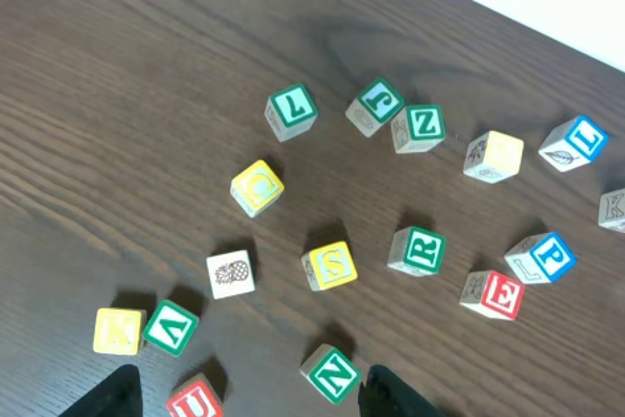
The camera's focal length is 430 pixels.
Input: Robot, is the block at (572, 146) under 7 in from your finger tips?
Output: no
